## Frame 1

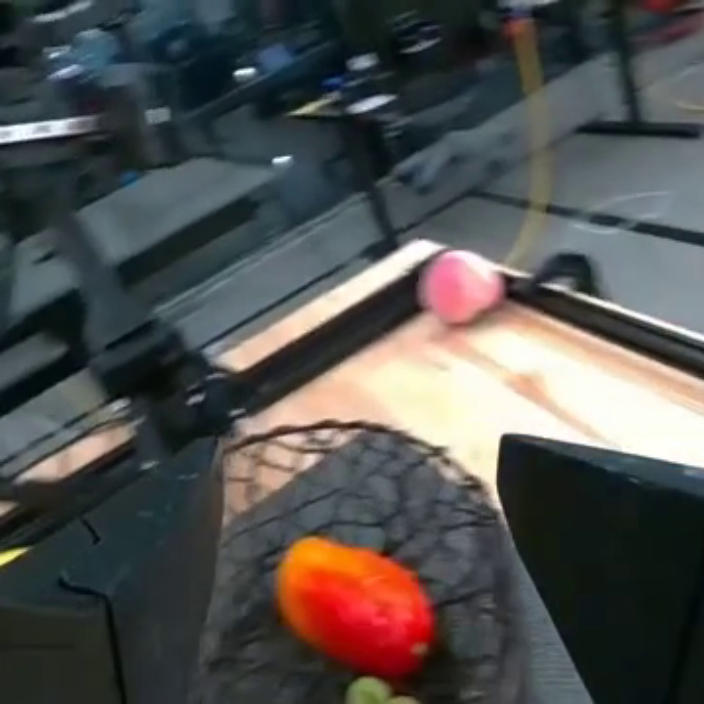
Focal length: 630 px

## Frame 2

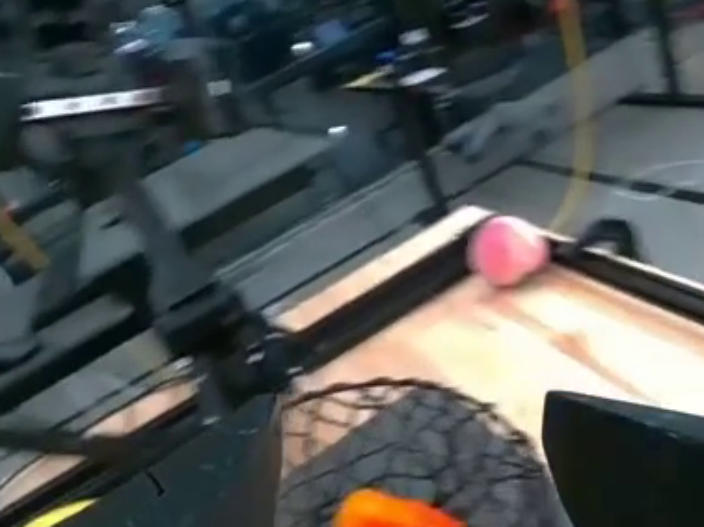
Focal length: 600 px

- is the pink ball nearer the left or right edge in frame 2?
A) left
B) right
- B
